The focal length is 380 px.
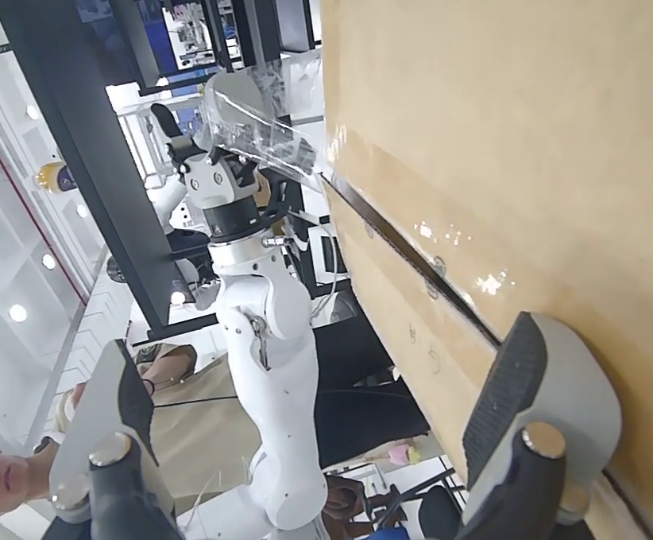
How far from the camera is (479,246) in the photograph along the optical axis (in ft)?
0.388

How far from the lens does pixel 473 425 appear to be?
0.295ft

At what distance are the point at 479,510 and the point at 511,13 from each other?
10.9 cm

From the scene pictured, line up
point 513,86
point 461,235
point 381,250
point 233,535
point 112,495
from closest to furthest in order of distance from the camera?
point 112,495 → point 513,86 → point 461,235 → point 381,250 → point 233,535

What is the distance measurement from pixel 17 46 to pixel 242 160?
42.0 centimetres

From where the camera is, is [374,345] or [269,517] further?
[374,345]

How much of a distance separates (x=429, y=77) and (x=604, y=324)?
9.2 centimetres

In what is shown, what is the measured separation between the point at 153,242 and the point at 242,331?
554 millimetres

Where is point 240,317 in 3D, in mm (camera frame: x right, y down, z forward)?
(-99, 59, 432)

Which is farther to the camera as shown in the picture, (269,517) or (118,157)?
(118,157)

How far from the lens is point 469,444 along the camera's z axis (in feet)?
0.290

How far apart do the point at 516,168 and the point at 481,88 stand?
25mm

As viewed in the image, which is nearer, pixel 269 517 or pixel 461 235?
pixel 461 235

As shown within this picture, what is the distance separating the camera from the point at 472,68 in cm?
10.6

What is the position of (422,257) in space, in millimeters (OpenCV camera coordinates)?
(39, -3, 160)

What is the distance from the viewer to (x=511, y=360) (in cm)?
8.9

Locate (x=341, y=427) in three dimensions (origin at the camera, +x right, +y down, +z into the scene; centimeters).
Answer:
(2.7, 32.6, 75.4)

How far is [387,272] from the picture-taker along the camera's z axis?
0.665 feet

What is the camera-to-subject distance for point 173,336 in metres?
0.815

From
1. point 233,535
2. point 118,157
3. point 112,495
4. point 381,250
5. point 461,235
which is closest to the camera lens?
point 112,495

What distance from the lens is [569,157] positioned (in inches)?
3.18

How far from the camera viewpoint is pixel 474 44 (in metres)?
0.103

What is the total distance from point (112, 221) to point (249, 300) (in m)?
0.385
